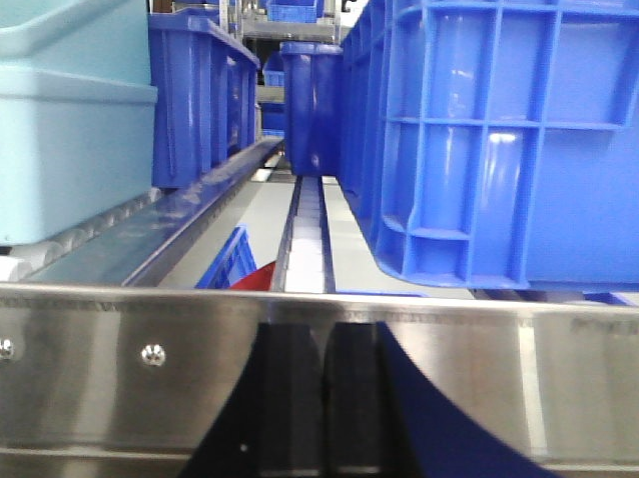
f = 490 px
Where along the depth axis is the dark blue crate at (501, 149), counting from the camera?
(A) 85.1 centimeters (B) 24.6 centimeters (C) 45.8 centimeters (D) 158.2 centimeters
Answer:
B
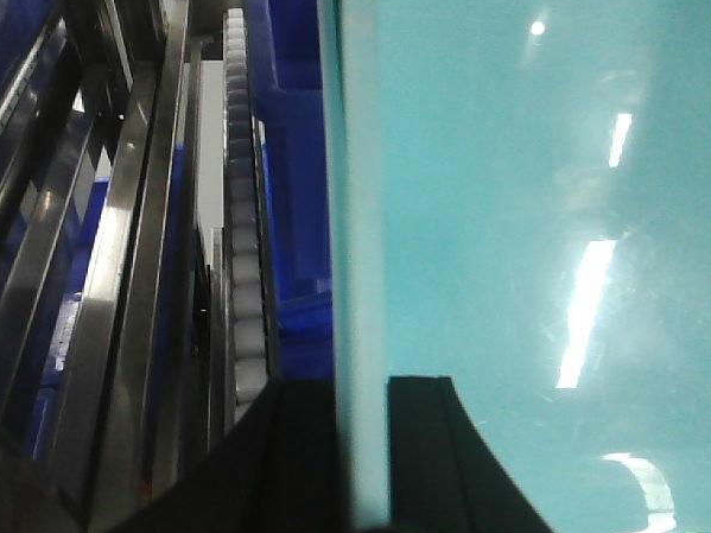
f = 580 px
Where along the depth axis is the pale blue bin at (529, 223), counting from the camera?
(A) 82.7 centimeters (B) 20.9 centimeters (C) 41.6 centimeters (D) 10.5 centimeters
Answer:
B
